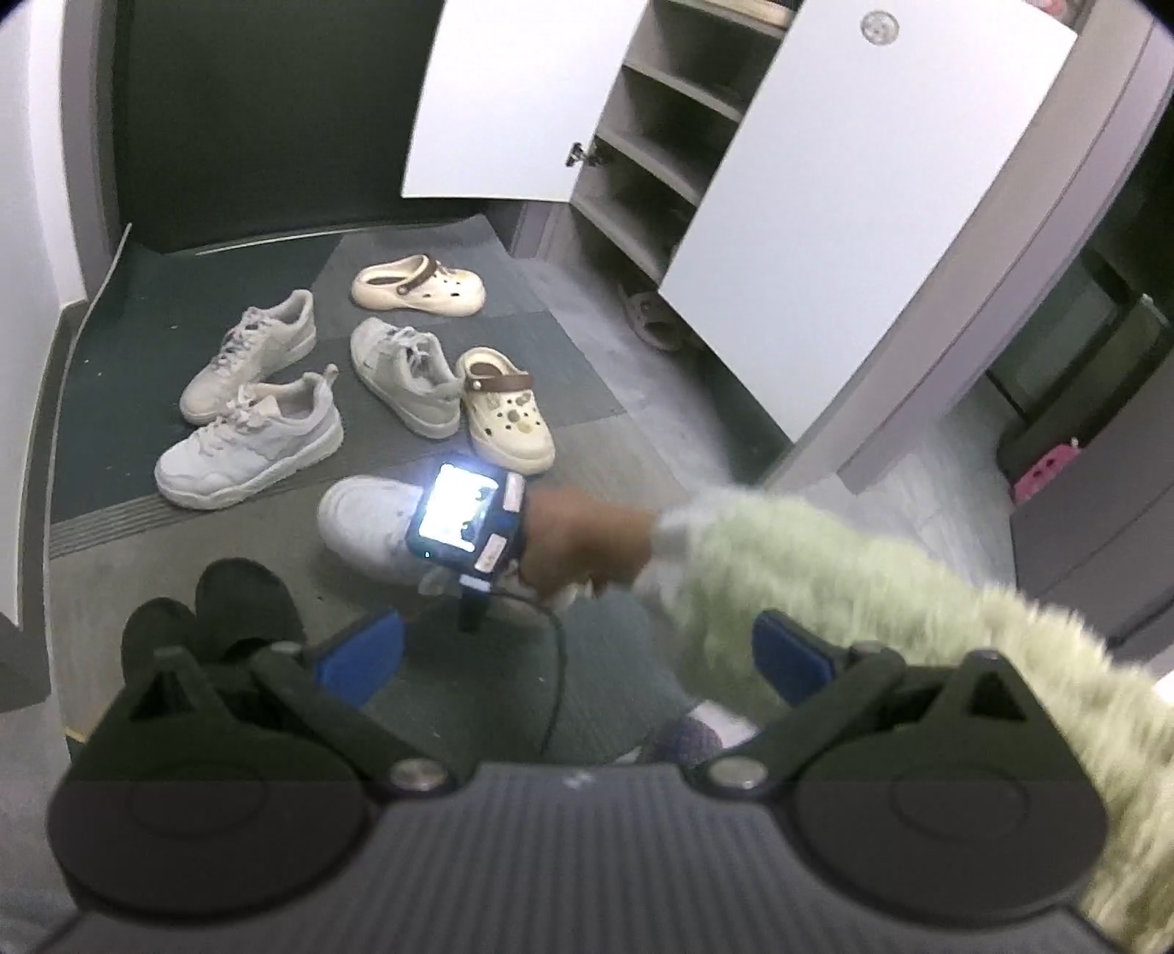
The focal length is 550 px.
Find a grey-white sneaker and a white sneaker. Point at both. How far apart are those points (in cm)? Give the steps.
Grey-white sneaker: at (405, 369), depth ~ 75.0 cm
White sneaker: at (279, 336), depth ~ 72.2 cm
Offset in the image plane ~ 21.9 cm
Depth offset = 75.0 - 72.2 = 2.8 cm
Total distance = sqrt(offset in the image plane**2 + depth offset**2) = sqrt(21.9**2 + 2.8**2) = 22.1 cm
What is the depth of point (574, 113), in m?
0.923
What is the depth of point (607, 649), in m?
0.695
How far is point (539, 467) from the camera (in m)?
0.798
